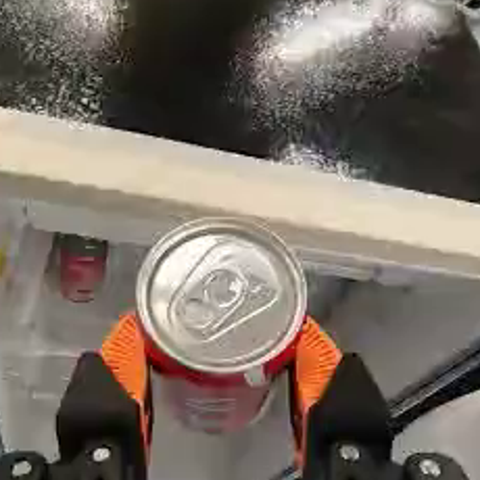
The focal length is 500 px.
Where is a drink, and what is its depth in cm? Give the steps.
Pixel: (218, 282)
Opposite edges: (142, 326), (301, 326)
Span in pixels = 301 − 142 = 159 px
Real span ≈ 5.7 cm
Distance = focal length × real span / span in pixels = 500 × 5.7 / 159 = 17.9 cm
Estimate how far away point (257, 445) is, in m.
0.862
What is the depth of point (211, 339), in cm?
18.1
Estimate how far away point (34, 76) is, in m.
0.319
